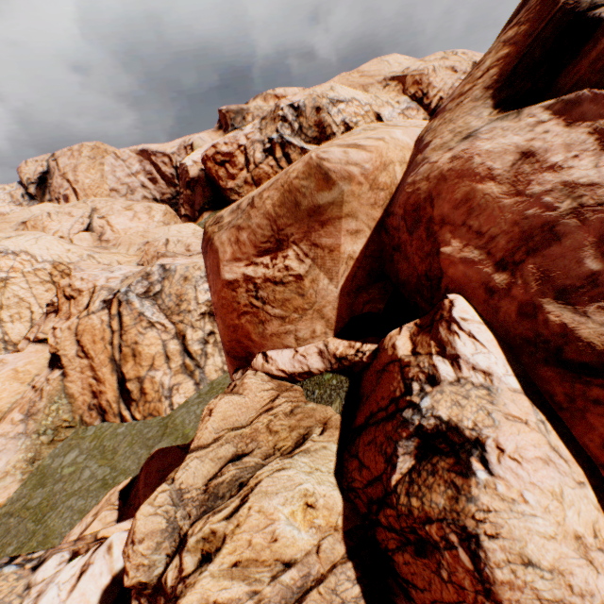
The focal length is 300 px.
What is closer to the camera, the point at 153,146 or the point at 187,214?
the point at 187,214

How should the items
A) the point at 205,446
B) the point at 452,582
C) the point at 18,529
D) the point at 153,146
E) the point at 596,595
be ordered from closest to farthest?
the point at 596,595
the point at 452,582
the point at 205,446
the point at 18,529
the point at 153,146

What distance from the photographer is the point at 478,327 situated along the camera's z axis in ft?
9.13

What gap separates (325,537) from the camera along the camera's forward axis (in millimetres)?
2904

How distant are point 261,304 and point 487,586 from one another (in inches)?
141

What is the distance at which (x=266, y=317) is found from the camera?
4480 mm

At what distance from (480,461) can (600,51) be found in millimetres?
3779

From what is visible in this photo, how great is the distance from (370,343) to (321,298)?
948mm

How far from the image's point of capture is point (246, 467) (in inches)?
139

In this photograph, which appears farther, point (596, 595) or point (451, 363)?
point (451, 363)

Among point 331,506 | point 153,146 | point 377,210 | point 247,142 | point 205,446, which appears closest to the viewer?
point 331,506

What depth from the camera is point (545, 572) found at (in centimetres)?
184

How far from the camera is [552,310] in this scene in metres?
2.43

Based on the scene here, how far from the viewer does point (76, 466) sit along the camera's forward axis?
15953 millimetres

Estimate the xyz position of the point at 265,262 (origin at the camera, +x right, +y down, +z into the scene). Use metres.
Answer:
(-0.53, -0.58, 4.45)

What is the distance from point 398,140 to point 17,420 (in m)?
24.2

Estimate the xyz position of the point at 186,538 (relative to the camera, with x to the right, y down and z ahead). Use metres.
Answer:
(-1.15, 2.35, 3.00)

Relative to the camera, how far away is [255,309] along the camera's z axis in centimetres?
451

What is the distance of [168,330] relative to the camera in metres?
18.2

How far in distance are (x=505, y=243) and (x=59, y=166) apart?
106m

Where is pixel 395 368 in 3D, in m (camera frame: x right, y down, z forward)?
(0.95, 0.67, 3.04)

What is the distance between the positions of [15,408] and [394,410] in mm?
24955

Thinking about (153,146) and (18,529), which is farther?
(153,146)
